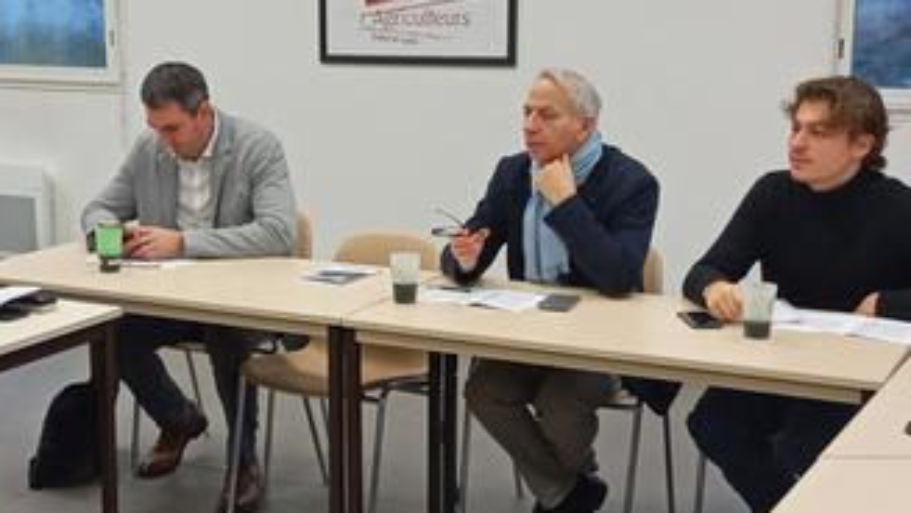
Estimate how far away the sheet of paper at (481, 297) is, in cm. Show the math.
Opposite edges: (420, 292), (541, 303)
True span ≈ 30.2 cm
Span in the image = √((541 - 420)² + (303 - 292)²) = 121 px
Focal length ≈ 1500 px
Depth = focal length × true span / span in the image = 1500 × 30.2 / 121 = 374.4 cm
